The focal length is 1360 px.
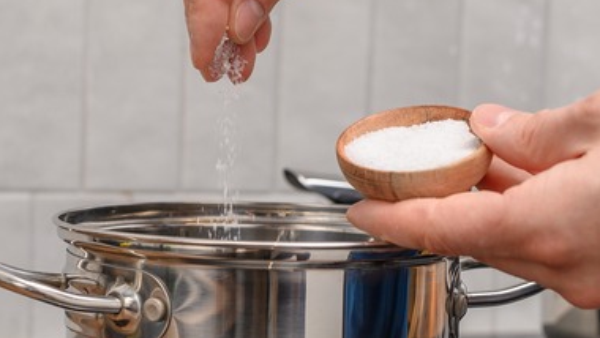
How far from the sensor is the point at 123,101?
1382mm

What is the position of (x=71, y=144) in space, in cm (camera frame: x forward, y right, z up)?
(137, -23, 2)

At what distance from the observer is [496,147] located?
2.30 feet

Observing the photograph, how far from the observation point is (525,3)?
154cm

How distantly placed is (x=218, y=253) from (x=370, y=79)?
825mm

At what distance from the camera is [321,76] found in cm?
146

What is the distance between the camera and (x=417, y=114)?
77cm

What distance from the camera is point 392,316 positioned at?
70cm

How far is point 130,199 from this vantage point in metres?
1.38

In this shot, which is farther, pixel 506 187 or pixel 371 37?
pixel 371 37

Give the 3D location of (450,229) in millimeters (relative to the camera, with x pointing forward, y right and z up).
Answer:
(643, 71, -29)

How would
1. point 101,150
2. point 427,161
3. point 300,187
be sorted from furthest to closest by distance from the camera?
point 101,150
point 300,187
point 427,161

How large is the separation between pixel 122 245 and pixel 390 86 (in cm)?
82

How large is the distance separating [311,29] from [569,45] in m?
0.32

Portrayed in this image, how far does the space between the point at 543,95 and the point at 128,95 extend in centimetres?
49

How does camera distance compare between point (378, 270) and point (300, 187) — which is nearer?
point (378, 270)

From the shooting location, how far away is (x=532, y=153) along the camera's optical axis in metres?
0.70

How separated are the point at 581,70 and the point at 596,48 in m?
0.03

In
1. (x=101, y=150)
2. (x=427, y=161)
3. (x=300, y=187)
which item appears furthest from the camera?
(x=101, y=150)

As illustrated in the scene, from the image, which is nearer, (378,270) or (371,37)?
(378,270)

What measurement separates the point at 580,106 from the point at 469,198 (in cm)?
7

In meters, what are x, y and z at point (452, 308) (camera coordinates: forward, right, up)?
(0.75, 0.08, -0.08)

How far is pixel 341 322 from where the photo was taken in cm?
68
